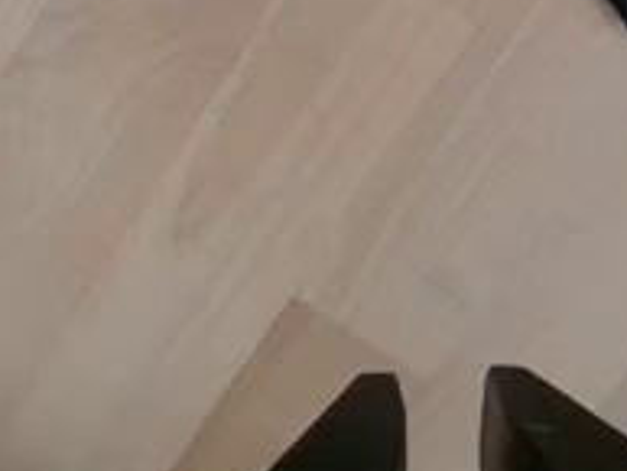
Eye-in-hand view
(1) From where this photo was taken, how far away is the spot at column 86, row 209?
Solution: The camera is 11.0 inches from the spot at column 86, row 209.
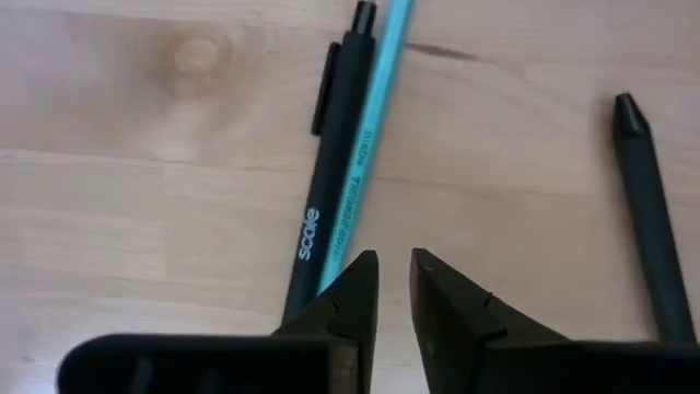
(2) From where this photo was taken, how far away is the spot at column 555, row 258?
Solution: The camera is 5.1 inches from the spot at column 555, row 258.
